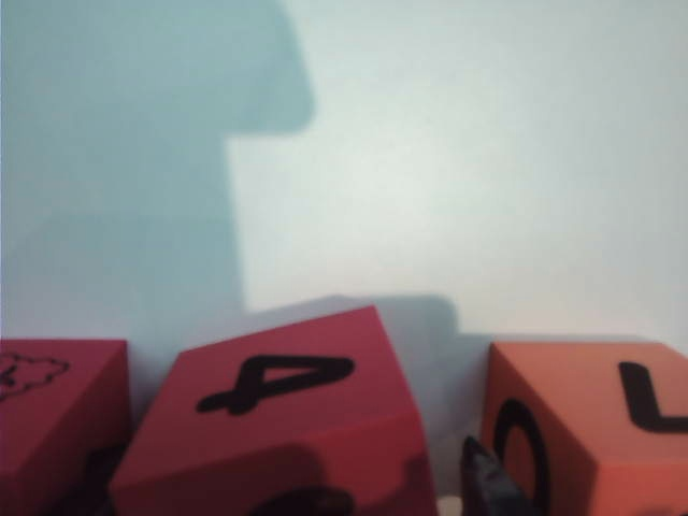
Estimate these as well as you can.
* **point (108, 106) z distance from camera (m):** 0.108
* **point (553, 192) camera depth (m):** 0.124
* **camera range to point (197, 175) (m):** 0.114
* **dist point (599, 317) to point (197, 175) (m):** 0.112
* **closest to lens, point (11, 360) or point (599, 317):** point (11, 360)
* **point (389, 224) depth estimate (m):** 0.122
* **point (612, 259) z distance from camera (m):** 0.131
